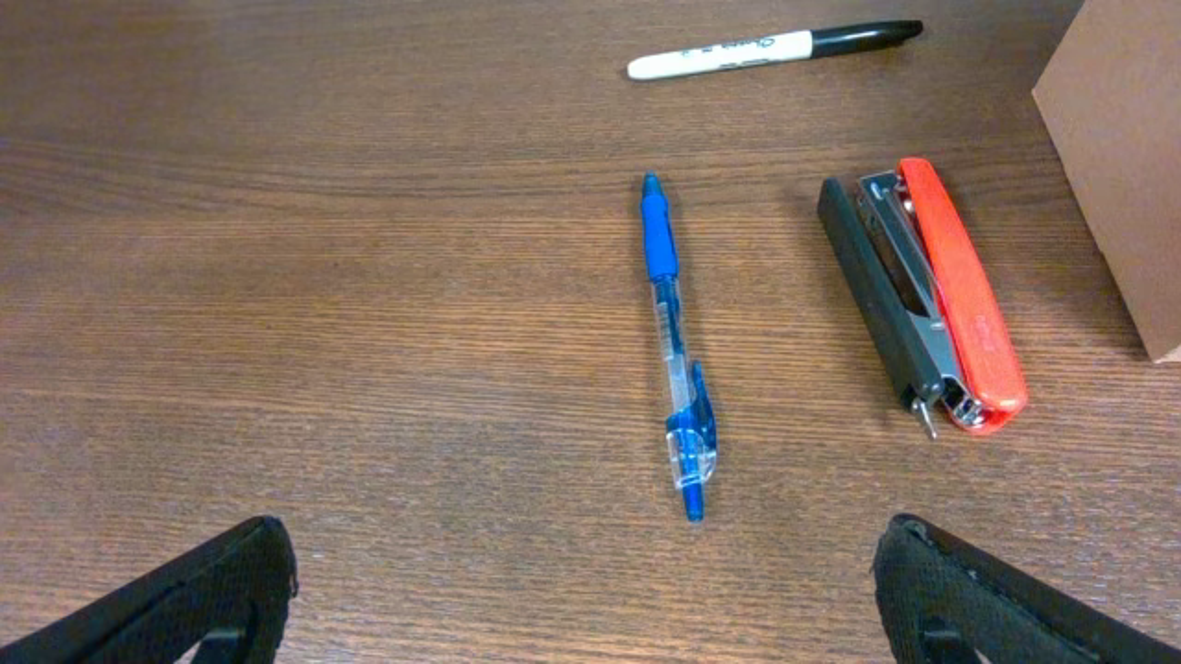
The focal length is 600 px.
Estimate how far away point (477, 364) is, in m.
0.23
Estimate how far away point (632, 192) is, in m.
0.26
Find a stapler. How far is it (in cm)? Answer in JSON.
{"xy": [908, 259], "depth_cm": 20.2}
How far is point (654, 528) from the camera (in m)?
0.19
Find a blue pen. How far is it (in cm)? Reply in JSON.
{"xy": [691, 434], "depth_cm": 19.3}
